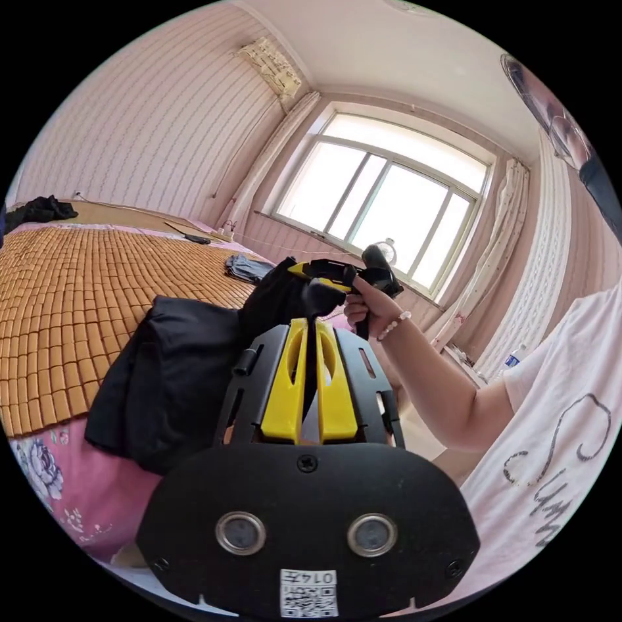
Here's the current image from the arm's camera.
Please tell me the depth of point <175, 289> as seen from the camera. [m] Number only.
0.43
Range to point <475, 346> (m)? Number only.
1.33
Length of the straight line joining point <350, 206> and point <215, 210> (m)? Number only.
1.70
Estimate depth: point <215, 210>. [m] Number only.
2.04
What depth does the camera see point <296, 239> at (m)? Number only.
2.04
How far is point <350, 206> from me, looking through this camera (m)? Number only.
1.98
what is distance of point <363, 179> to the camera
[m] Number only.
1.87
